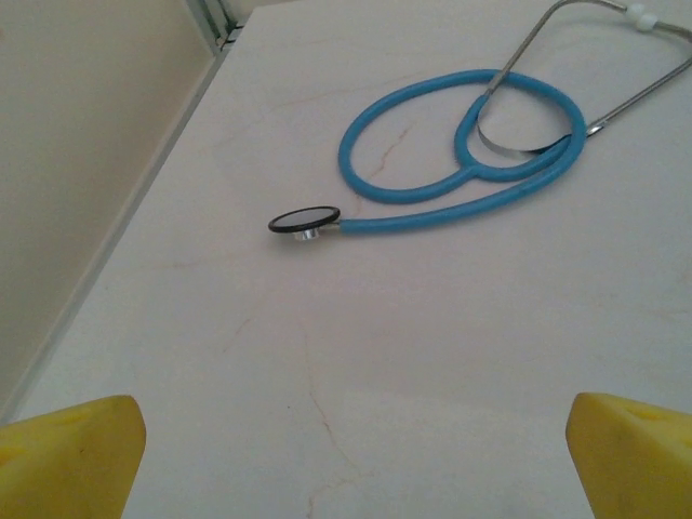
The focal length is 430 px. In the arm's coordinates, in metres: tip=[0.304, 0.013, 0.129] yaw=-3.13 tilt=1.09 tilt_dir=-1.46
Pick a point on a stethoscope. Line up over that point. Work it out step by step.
Stethoscope: at (551, 161)
Going straight down, the gripper lands at: (406, 491)
Offset right in the image ≈ 0.107 m
Offset up in the image ≈ 0.176 m
Image right, in the arm's axes = (cos(yaw), sin(yaw)) = (cos(-3.13), sin(-3.13)) = (-1.000, -0.012)
Image up, in the arm's axes = (-sin(yaw), cos(yaw)) = (0.012, -1.000)
Move = offset right * image right + offset up * image up = 0.107 * (-1.000, -0.012) + 0.176 * (0.012, -1.000) = (-0.105, -0.177) m
Goal = tip + move = (0.304, 0.013) + (-0.105, -0.177) = (0.199, -0.164) m
Distance to move = sqrt((-0.105)^2 + (-0.177)^2) = 0.206 m
Lined up already (within 0.02 m)? 0.206 >= 0.02, so no
